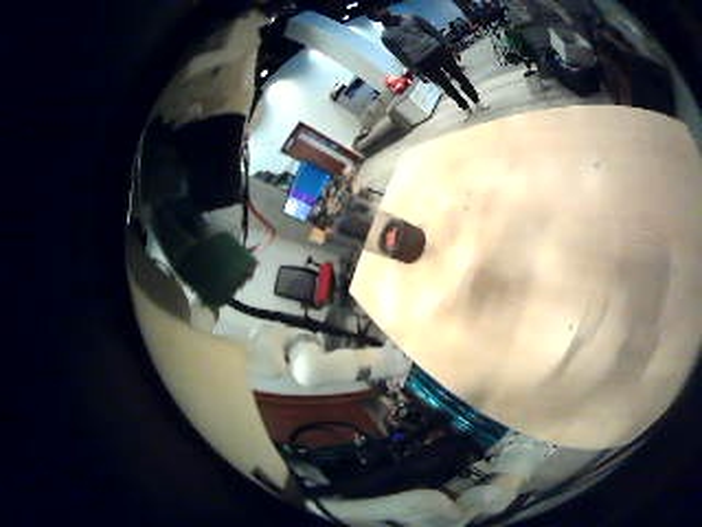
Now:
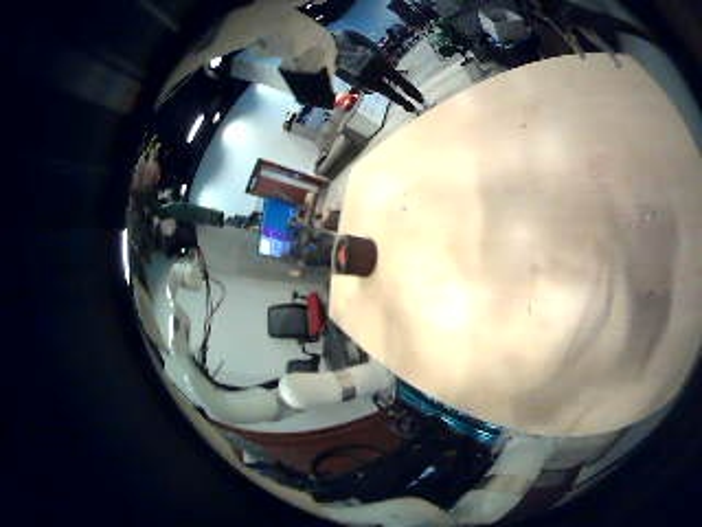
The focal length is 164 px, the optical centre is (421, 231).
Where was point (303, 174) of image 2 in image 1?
[341, 146]
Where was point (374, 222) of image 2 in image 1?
[424, 213]
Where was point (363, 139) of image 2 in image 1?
[408, 125]
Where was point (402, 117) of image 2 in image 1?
[453, 112]
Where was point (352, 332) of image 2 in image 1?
[374, 313]
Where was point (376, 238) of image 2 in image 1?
[425, 228]
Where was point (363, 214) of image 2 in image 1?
[413, 202]
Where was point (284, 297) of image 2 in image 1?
[297, 260]
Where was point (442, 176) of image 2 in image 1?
[511, 188]
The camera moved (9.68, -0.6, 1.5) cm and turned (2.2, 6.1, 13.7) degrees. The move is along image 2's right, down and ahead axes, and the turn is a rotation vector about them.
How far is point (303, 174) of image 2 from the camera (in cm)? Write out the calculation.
Match in image 1: (341, 146)
Lens distortion: too large to triangulate
Depth by eye ≈ 336.0 cm
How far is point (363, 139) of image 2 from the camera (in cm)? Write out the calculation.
Match in image 1: (408, 125)
Lens distortion: too large to triangulate
Depth by eye ≈ 254.4 cm
